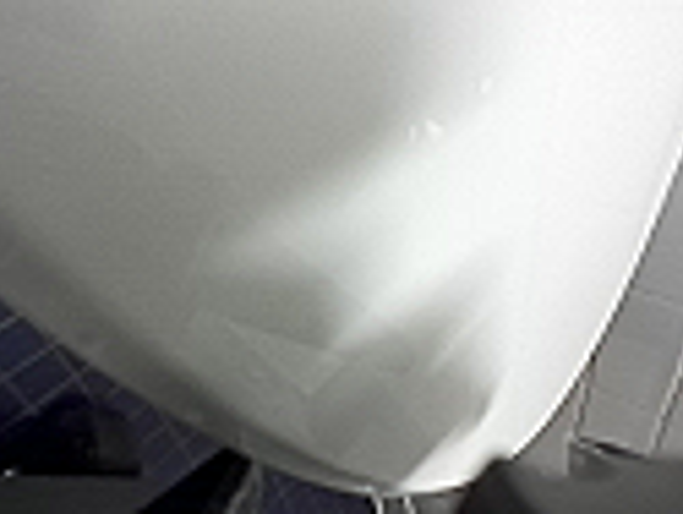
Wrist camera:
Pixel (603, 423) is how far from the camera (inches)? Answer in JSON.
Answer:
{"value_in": 21.7}
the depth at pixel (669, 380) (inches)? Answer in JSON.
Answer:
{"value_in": 18.3}
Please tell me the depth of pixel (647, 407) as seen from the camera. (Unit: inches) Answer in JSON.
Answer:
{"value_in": 19.6}
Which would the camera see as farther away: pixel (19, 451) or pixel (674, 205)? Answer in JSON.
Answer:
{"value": "pixel (19, 451)"}
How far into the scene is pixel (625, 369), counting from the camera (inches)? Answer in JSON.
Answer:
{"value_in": 19.3}
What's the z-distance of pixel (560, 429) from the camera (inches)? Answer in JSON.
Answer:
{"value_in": 23.9}
